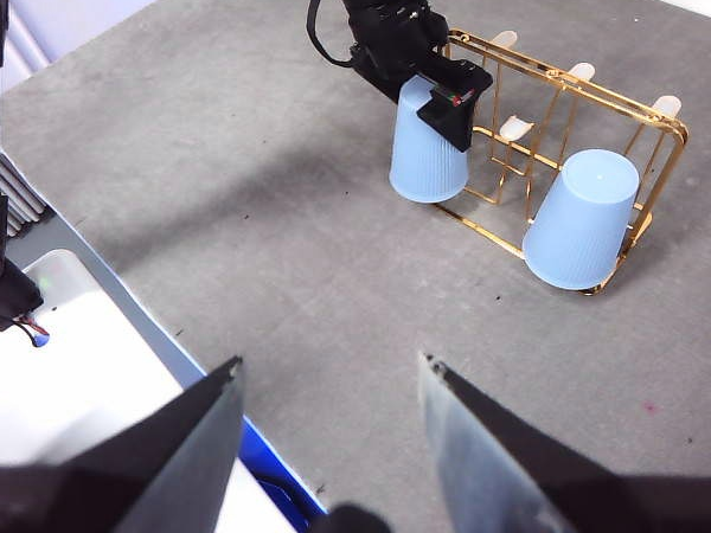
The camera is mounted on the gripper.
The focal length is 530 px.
1. What is the distance between the camera and the ribbed blue cup located at x=572, y=243? (Unit: mm) A rough figure will do. Digits only.
442
2. How far should the hand move laterally to line up with the ribbed blue cup located at x=572, y=243? (Unit: mm) A rough figure will do.
191 right
